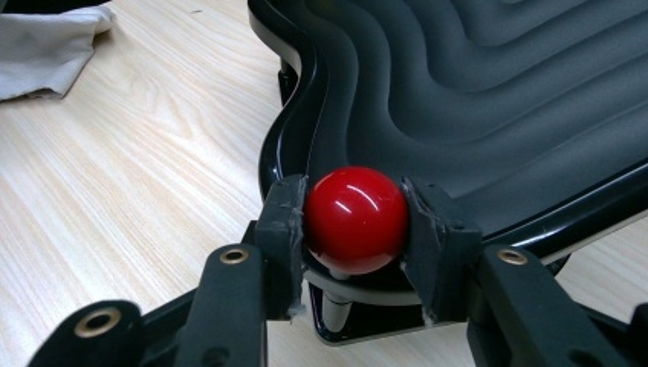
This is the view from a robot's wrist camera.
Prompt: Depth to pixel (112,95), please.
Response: about 34 cm

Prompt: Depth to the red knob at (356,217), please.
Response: about 9 cm

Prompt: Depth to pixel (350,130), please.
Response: about 16 cm

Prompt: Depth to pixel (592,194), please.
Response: about 12 cm

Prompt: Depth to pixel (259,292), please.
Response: about 6 cm

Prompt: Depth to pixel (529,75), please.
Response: about 15 cm

